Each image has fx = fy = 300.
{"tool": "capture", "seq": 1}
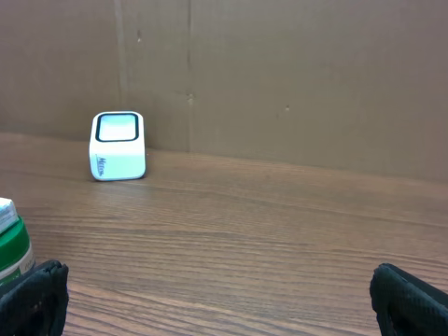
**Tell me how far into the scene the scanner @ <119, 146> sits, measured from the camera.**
roughly 50.8 centimetres

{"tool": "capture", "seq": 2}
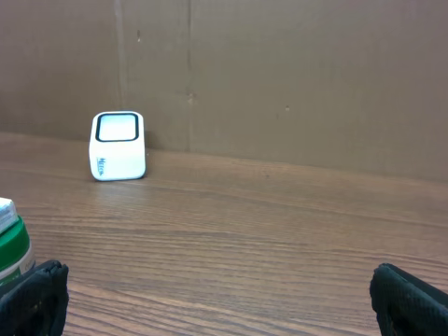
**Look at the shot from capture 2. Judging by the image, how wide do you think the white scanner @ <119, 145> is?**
roughly 9.0 centimetres

